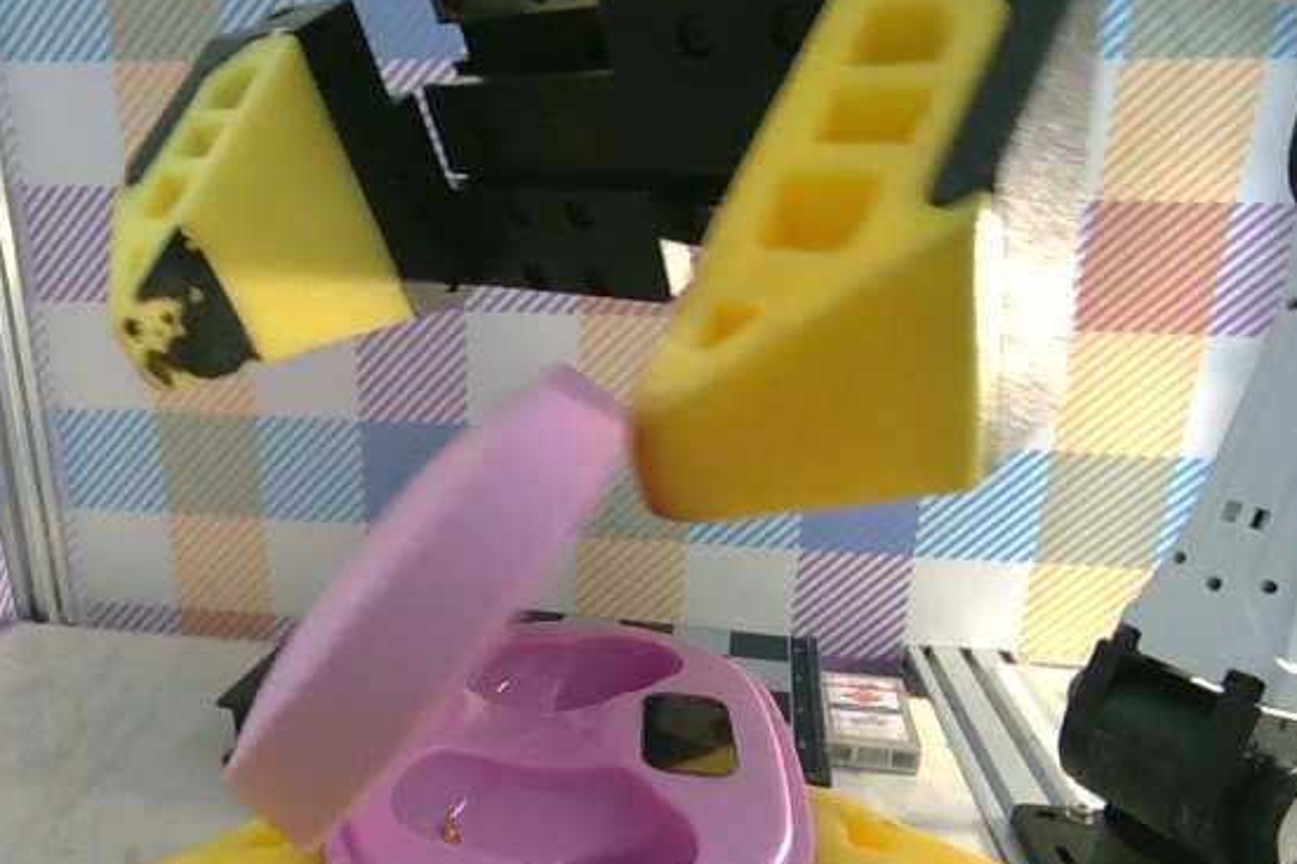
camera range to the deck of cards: 58 cm.
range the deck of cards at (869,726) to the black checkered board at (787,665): 6 cm.
